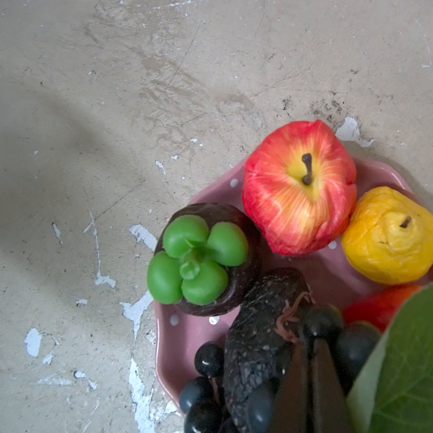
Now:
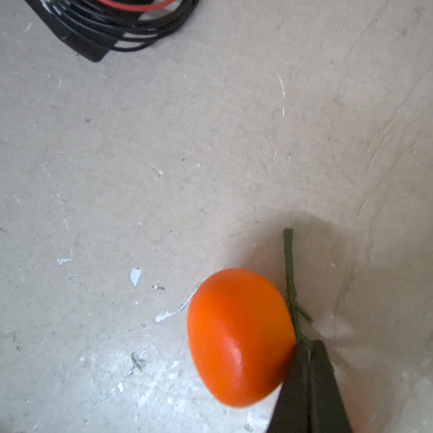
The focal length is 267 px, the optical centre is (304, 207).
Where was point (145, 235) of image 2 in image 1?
out of view
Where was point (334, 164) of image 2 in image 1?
out of view
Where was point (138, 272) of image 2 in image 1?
out of view
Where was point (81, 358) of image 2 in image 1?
[432, 115]
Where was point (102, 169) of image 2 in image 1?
out of view
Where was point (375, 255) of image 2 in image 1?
out of view
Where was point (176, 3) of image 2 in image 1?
out of view
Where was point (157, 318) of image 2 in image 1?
out of view
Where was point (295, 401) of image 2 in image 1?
on the gripper
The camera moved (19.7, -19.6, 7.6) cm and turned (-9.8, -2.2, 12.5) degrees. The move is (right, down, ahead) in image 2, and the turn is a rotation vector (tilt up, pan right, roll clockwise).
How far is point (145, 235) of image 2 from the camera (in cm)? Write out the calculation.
Same point in image 1: out of view, so can't triangulate
Depth ≈ 12.5 cm
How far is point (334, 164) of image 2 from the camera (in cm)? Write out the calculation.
Same point in image 1: out of view, so can't triangulate
Depth ≈ 12.0 cm
